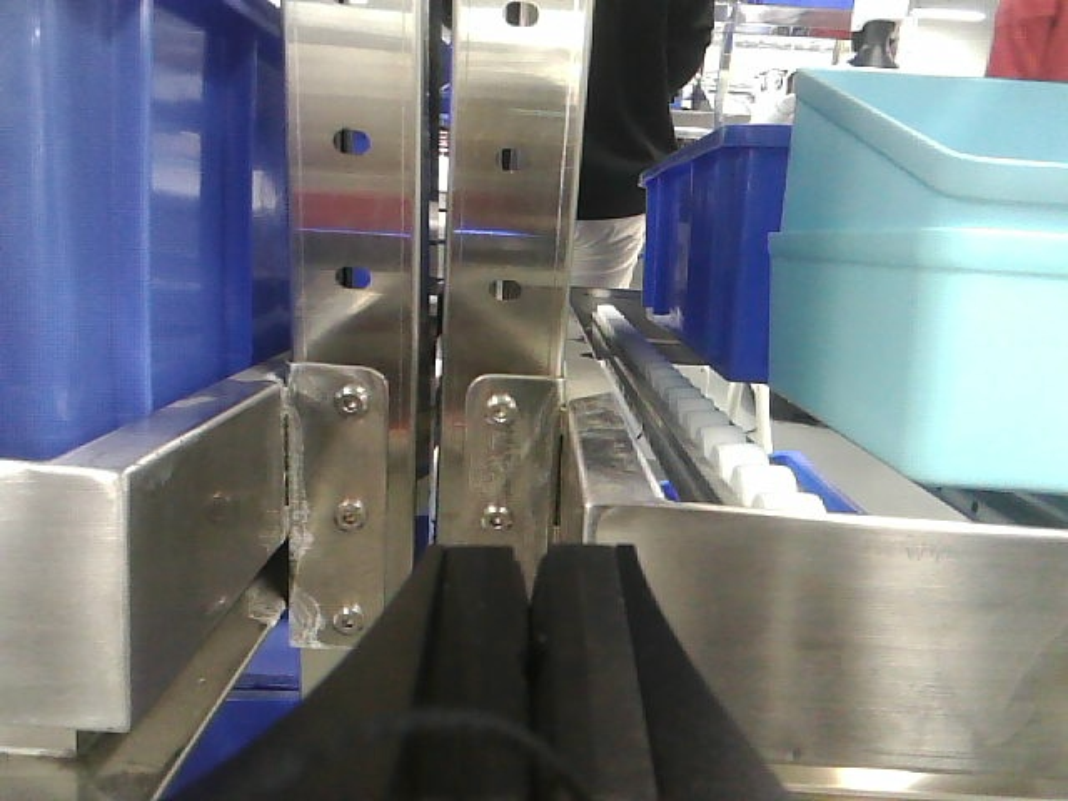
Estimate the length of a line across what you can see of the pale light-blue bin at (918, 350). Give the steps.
True size ~ 9.4 cm
Edge pixels: (918, 229), (918, 479)
Size in the image = 479 - 229 = 250 px
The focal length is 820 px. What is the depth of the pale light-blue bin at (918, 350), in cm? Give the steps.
Depth = focal length * true size / size in the image = 820 * 9.4 / 250 = 30.8 cm
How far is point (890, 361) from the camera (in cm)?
32.6
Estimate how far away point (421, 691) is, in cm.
8.1
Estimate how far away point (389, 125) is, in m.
0.295
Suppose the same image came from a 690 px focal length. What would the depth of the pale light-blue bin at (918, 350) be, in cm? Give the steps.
Depth = focal length * true size / size in the image = 690 * 9.4 / 250 = 25.9 cm
